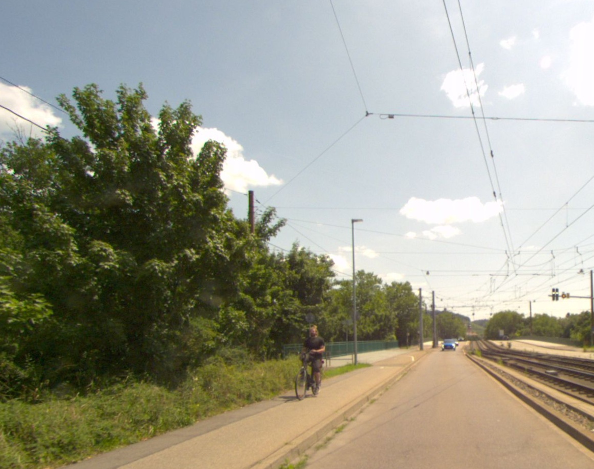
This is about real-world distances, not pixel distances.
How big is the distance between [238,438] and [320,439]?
129cm

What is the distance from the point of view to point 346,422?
923 centimetres

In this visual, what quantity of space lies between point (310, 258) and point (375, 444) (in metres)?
33.0

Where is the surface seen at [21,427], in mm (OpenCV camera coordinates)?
(-3037, 2264, 6139)

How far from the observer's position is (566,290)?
124 ft

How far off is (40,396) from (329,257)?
933 inches

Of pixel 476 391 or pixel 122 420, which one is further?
pixel 476 391

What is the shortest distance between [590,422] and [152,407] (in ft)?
23.6

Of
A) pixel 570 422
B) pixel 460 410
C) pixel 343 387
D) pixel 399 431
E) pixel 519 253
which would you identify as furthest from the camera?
pixel 519 253

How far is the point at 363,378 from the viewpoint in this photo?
1829 cm

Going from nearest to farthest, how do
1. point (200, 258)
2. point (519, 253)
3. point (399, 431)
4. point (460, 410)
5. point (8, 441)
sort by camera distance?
point (8, 441), point (399, 431), point (460, 410), point (200, 258), point (519, 253)

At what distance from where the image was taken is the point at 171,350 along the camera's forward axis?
432 inches

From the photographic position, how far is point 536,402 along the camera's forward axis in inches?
350

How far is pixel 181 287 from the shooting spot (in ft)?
35.3

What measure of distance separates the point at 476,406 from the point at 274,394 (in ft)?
17.5

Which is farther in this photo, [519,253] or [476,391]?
[519,253]

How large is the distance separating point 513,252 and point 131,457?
87.0ft

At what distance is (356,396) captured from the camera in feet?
41.5

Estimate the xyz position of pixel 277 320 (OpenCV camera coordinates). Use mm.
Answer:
(-1162, 5555, 31546)

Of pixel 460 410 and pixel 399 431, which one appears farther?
pixel 460 410

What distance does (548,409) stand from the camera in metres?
7.88

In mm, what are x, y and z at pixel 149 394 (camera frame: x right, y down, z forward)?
(-2368, 2690, 8430)

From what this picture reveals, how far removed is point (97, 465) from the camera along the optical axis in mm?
6376
